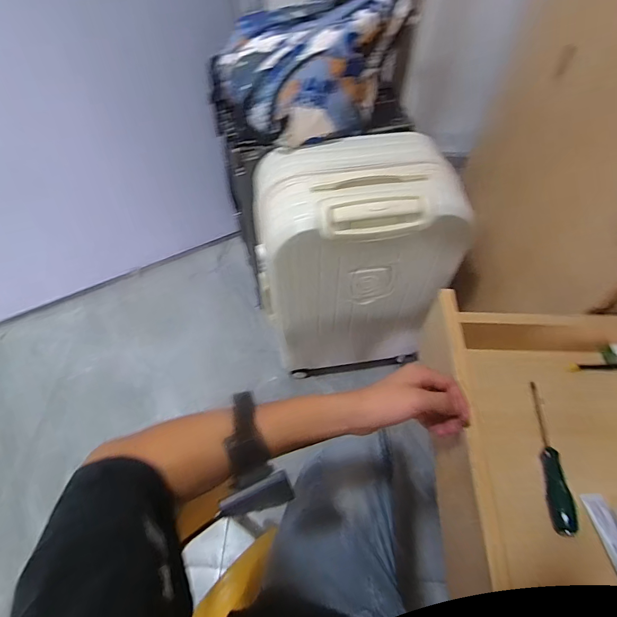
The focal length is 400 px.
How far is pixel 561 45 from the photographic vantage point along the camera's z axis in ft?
2.176

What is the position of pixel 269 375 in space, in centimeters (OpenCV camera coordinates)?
(-12.2, 20.9, 124.5)

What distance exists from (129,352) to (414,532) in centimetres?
97.9

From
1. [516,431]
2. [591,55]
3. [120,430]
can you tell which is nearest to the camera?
[516,431]

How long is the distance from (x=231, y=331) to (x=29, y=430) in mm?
642

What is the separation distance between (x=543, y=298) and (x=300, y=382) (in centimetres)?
71.2

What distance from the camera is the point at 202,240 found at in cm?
147.2

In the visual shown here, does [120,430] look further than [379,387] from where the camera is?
Yes

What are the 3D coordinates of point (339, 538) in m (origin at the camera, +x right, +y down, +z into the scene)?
(0.043, 0.319, 0.548)

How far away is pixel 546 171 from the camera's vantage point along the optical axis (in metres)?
0.758

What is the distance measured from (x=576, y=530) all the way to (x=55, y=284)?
150.3 centimetres

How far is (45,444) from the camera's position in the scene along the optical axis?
44.32 inches

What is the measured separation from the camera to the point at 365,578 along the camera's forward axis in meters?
0.528

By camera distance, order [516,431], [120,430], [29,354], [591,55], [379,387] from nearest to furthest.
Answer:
[379,387] → [516,431] → [591,55] → [120,430] → [29,354]

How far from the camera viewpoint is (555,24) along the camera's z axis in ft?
2.205

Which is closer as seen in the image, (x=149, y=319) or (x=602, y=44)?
(x=602, y=44)

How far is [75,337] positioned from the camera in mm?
1309

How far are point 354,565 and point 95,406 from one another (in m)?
0.948

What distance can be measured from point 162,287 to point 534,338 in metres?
1.197

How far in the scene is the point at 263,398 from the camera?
1.226 metres

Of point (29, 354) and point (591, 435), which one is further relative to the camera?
point (29, 354)

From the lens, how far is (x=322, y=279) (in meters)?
0.832

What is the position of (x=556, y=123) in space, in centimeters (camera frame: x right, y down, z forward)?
(44.4, -33.0, 70.8)
